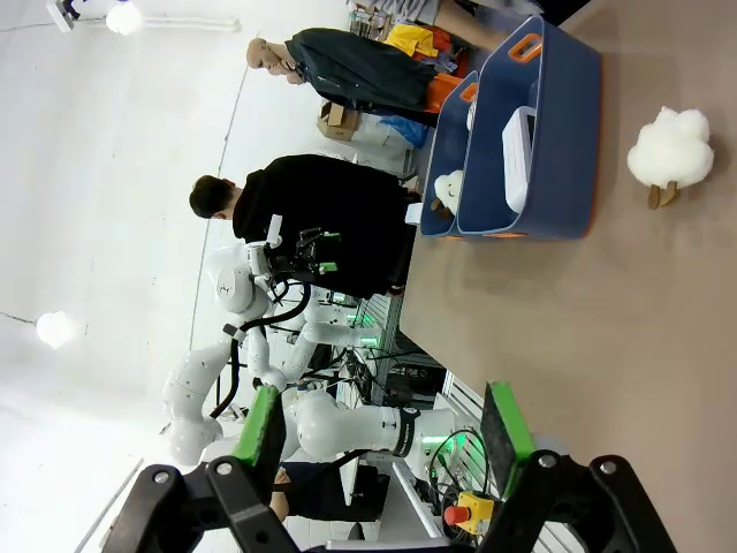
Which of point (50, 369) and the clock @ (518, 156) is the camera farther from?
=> Point (50, 369).
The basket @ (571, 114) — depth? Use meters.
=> 0.398 meters.
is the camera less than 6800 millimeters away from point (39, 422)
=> Yes.
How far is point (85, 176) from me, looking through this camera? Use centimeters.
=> 413.4 centimeters.
